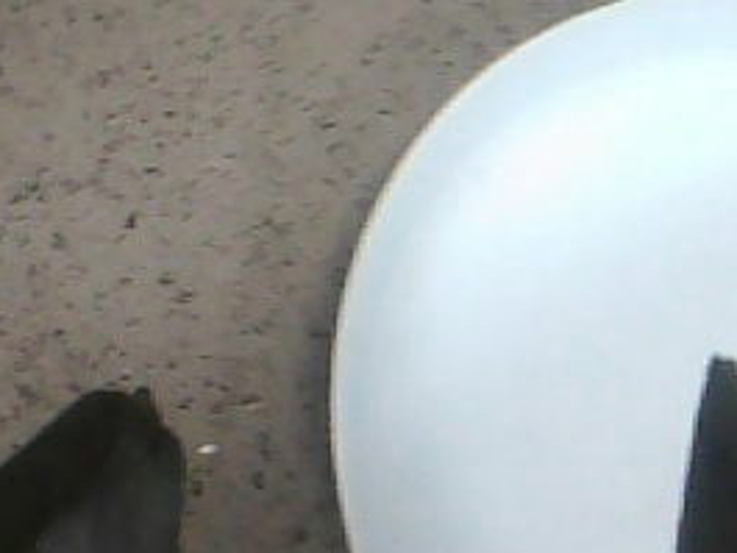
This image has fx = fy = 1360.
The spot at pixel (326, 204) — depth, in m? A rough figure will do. 0.27 meters
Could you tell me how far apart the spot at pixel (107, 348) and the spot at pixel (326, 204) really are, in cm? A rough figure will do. 5 centimeters
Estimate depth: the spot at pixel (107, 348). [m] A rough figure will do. 0.25 meters
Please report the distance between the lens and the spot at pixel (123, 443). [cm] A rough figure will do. 11 centimeters
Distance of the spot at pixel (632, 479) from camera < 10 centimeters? nope
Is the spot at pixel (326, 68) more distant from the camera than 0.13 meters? yep
